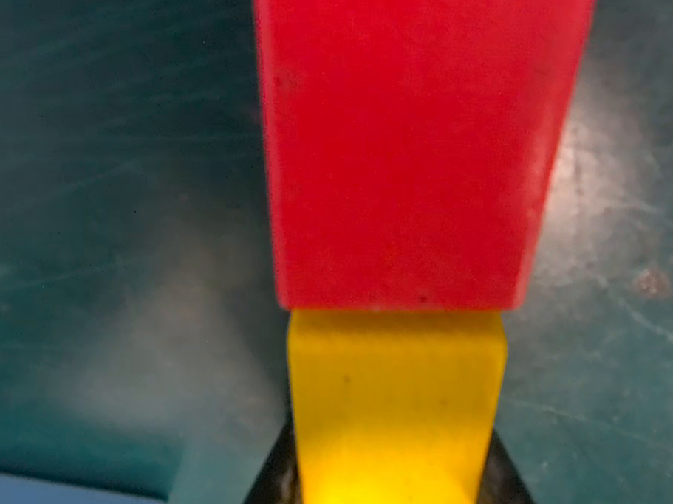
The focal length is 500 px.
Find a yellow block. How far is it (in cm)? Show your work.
Pixel: (388, 433)
Edge pixels: (296, 445), (488, 447)
Apparent size = √((488 − 296)² + (447 − 445)²) = 192 px
Actual size ≈ 2.7 cm
Depth = focal length × actual size ÷ apparent size = 500 × 2.7 ÷ 192 = 7.0 cm
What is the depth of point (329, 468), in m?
0.072
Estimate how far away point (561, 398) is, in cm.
9.0
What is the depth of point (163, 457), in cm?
9.3
